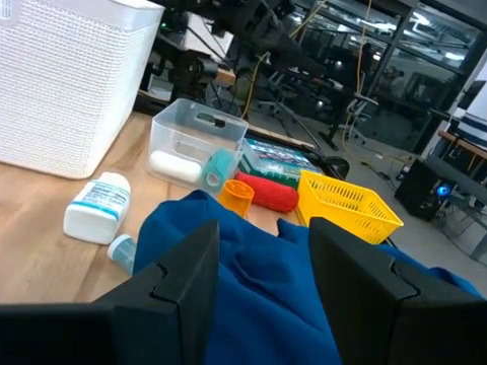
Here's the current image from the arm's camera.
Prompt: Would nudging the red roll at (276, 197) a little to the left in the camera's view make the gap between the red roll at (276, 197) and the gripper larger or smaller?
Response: smaller

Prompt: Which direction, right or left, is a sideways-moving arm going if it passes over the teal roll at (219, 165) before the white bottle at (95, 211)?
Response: left

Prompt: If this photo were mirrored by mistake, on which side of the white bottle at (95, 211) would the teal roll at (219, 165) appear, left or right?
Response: left

